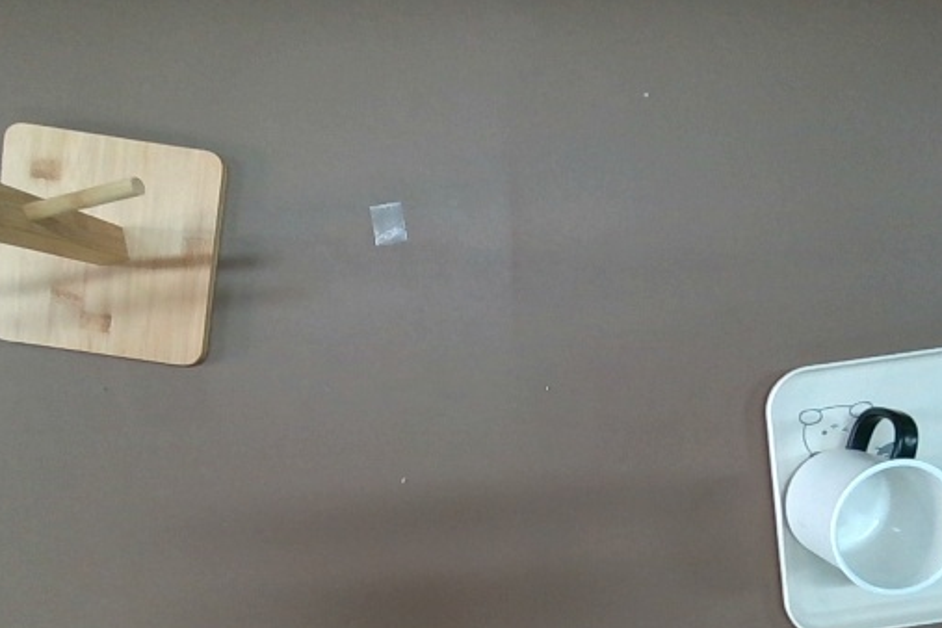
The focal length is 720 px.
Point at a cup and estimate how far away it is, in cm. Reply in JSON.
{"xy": [879, 515], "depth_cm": 57.8}
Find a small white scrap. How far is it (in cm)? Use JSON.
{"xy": [389, 223], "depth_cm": 55.1}
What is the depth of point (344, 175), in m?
0.547
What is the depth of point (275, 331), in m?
0.556
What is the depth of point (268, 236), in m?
0.550
